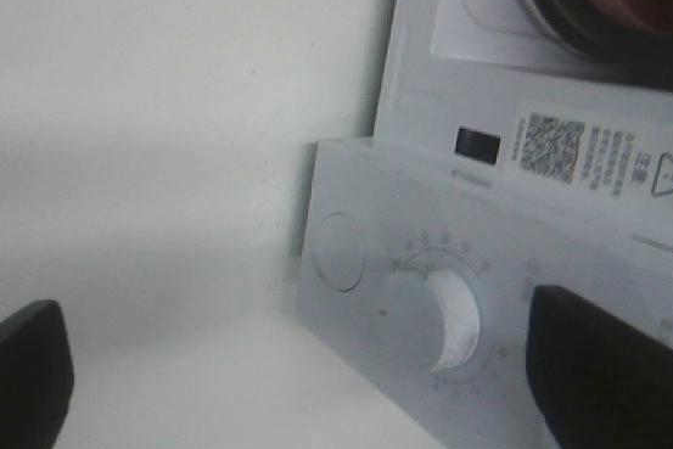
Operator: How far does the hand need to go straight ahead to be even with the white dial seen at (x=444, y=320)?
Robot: 7.5 cm
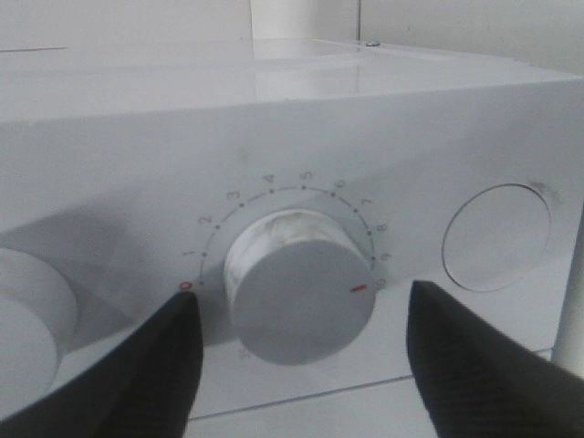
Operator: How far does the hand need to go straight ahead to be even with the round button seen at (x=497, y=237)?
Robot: 1.9 cm
